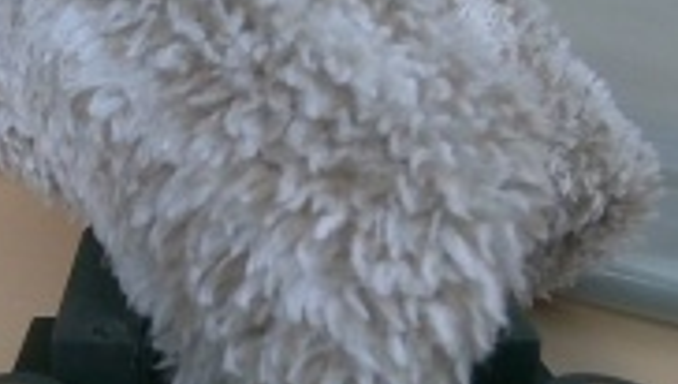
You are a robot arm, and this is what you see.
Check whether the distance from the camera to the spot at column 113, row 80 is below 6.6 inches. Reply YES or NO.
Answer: YES
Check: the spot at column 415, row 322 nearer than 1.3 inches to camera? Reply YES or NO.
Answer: NO
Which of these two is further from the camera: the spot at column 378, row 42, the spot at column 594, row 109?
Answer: spot at column 594, row 109
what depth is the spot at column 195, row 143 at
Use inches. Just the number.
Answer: 3.0
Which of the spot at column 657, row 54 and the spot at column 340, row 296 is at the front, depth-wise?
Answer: spot at column 340, row 296
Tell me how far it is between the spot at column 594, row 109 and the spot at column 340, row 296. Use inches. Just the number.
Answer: 1.9
